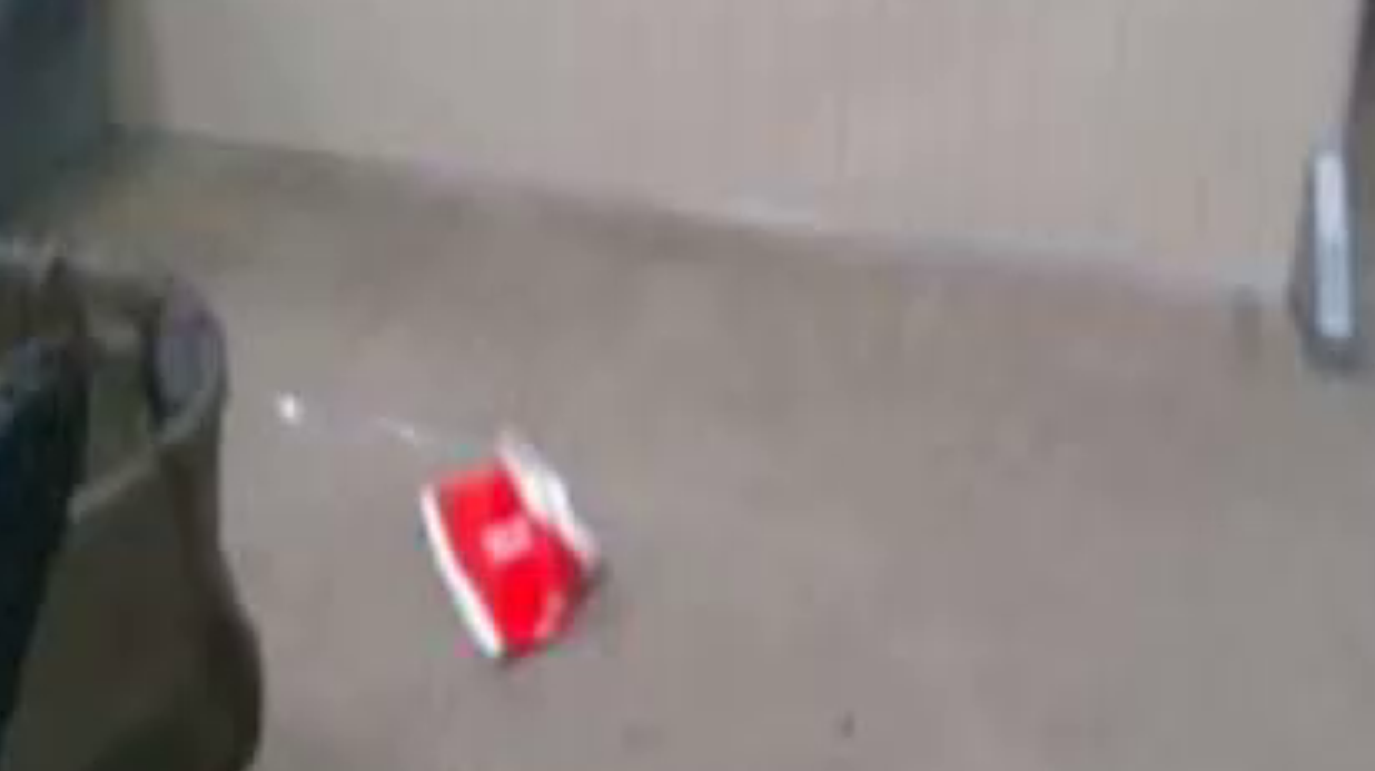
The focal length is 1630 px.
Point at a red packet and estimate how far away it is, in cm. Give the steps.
Position in the image: (508, 542)
Edge pixels: (445, 586), (577, 516)
Apparent size = sqrt((577 - 445)^2 + (586 - 516)^2) = 149 px
True size: about 9.3 cm
Depth = focal length * true size / apparent size = 1630 * 9.3 / 149 = 101.7 cm
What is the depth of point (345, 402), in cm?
128.3
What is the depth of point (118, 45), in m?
1.721
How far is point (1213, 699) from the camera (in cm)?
102.2
